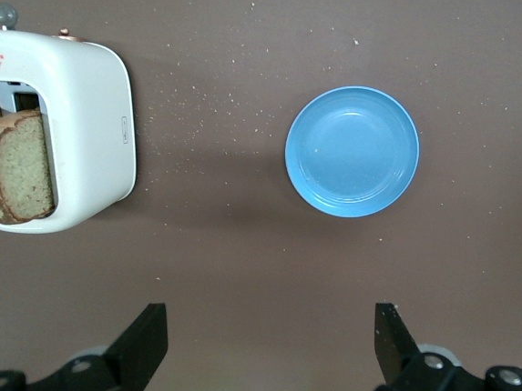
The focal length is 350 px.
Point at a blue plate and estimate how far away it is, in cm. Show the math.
Position in the image: (353, 141)
Edge pixels: (285, 151), (418, 151)
Size in the image = 418 - 285 = 133 px
True size: about 19.7 cm
Distance = focal length * true size / size in the image = 350 * 19.7 / 133 = 51.8 cm
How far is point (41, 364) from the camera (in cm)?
63.6
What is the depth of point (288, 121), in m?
0.53
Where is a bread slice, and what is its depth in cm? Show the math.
Position in the image: (25, 175)
Edge pixels: (27, 110), (27, 221)
Size in the image = 221 - 110 = 111 px
True size: about 11.4 cm
Distance = focal length * true size / size in the image = 350 * 11.4 / 111 = 35.9 cm
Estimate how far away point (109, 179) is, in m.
0.46
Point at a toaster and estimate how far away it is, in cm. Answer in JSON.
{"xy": [67, 77], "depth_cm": 37.2}
